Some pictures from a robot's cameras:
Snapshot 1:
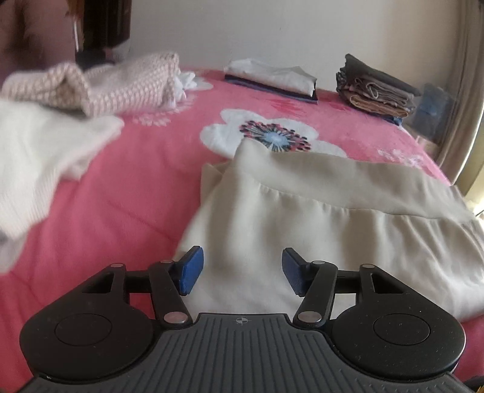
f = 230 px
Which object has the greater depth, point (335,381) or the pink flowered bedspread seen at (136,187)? pink flowered bedspread seen at (136,187)
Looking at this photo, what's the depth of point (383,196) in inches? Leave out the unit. 9.3
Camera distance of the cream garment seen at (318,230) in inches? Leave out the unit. 7.9
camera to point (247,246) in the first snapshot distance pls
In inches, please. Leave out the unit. 7.1
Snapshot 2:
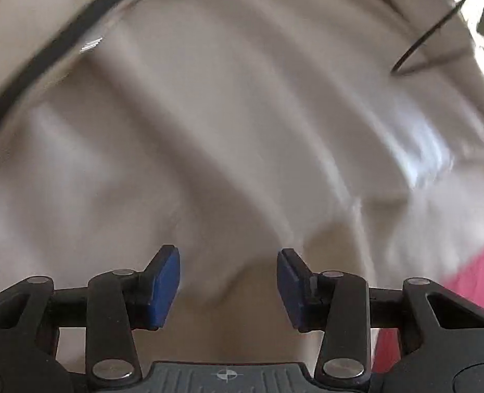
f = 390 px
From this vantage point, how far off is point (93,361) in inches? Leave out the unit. 2.5
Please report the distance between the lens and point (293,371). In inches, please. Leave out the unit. 2.6
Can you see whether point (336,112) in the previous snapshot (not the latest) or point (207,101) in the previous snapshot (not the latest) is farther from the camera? point (336,112) in the previous snapshot (not the latest)
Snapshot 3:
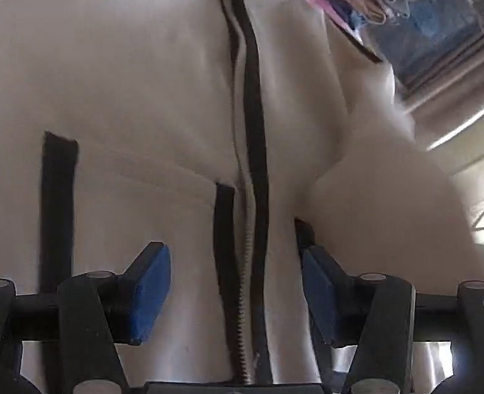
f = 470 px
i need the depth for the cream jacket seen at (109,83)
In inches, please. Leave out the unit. 9.1
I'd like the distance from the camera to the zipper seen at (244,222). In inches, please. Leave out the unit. 10.8
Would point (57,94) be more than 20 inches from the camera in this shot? No
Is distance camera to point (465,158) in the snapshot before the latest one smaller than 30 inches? Yes
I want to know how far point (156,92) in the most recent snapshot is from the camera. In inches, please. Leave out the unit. 10.2
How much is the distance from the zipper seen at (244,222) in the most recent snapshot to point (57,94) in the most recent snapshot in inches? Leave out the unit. 5.0
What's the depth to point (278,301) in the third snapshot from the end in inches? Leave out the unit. 5.9
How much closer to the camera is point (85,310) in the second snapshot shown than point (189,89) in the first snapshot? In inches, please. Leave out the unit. 17.5
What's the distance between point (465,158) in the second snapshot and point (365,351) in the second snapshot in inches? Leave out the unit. 12.8
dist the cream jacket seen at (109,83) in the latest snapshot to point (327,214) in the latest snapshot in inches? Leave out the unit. 6.4
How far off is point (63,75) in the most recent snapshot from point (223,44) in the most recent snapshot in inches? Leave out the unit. 6.6
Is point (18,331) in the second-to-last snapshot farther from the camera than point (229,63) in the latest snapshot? No
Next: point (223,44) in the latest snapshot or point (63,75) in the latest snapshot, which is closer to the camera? point (63,75) in the latest snapshot
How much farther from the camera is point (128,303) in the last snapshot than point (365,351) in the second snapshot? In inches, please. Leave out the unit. 1.1
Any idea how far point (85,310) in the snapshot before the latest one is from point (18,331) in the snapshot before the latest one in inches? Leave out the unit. 0.9
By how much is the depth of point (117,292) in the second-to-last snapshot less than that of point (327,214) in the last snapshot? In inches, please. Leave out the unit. 8.5
